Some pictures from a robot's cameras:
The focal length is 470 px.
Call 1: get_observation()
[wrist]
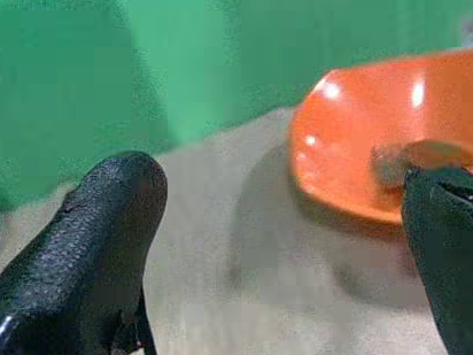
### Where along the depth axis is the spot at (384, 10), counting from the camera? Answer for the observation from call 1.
43.7 centimeters.

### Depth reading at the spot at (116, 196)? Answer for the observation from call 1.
7.9 centimeters.

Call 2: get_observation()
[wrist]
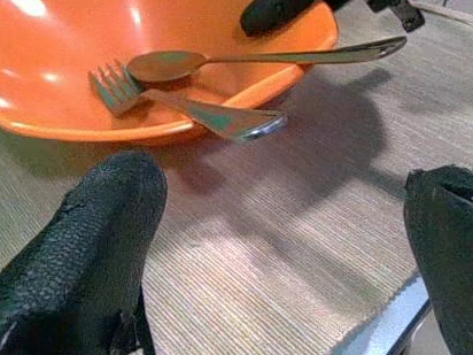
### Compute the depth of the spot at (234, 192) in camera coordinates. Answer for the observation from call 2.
24.9 centimeters.

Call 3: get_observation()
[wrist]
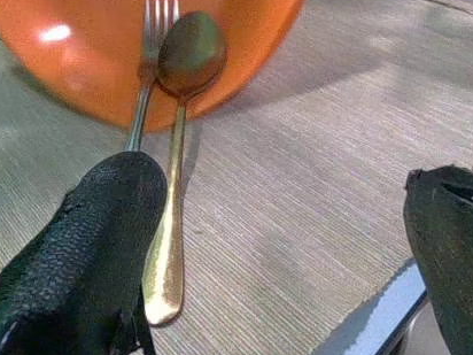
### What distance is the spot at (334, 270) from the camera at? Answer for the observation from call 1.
32.1 centimeters.

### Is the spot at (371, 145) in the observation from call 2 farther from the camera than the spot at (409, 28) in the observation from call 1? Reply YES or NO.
NO.

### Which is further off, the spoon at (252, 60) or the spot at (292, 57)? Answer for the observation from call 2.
The spoon at (252, 60).

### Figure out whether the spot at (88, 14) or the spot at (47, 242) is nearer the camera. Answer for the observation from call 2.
The spot at (47, 242).

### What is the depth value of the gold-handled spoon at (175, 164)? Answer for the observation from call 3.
24.5 centimeters.

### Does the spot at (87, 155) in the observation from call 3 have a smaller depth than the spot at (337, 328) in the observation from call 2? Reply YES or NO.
NO.

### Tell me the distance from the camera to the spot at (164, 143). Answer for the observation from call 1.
46.7 centimeters.

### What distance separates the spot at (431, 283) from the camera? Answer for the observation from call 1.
9.2 centimeters.

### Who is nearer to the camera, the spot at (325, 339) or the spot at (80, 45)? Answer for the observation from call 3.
The spot at (325, 339).

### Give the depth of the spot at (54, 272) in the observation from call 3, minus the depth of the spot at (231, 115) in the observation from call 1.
-40.2 centimeters.

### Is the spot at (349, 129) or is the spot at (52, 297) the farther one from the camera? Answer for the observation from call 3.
The spot at (349, 129).

